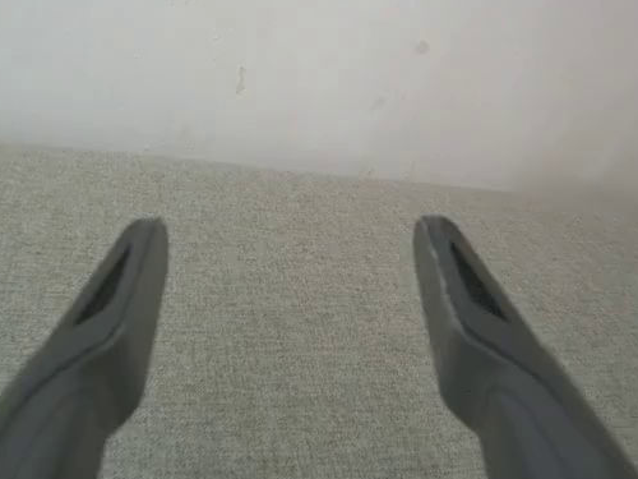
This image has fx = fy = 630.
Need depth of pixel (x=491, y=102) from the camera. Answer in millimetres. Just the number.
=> 476
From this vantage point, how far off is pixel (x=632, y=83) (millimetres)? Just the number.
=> 491
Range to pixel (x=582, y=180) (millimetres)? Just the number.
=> 551
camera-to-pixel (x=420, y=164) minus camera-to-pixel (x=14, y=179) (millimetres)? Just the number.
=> 227
